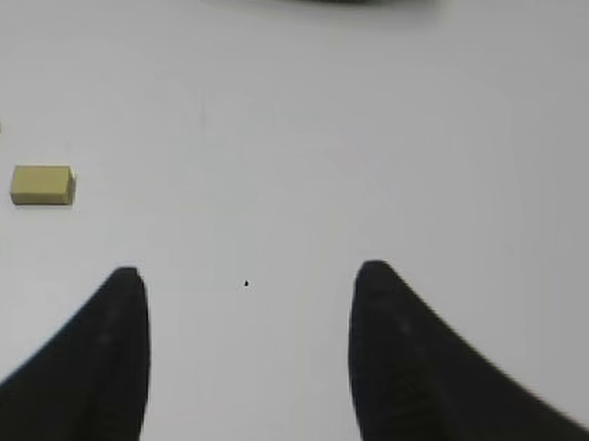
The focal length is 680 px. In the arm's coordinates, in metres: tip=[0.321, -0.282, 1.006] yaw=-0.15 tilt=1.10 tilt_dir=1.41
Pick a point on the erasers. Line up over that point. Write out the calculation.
Erasers: pixel (41, 184)
Where the gripper would land: below the picture
Offset right in the picture ≈ -0.111 m
Offset up in the picture ≈ 0.185 m
Picture right, in the arm's axes = (cos(yaw), sin(yaw)) = (cos(-0.15), sin(-0.15)) = (0.989, -0.149)
Picture up, in the arm's axes = (-sin(yaw), cos(yaw)) = (0.149, 0.989)
Move = offset right × picture right + offset up × picture up = -0.111 × (0.989, -0.149) + 0.185 × (0.149, 0.989) = (-0.082, 0.200) m
Target = tip + move = (0.321, -0.282) + (-0.082, 0.200) = (0.239, -0.082) m
Distance to move = √((-0.082)² + 0.200²) = 0.216 m
Lined up before moving (within 0.02 m)? 0.216 ≥ 0.02, so no
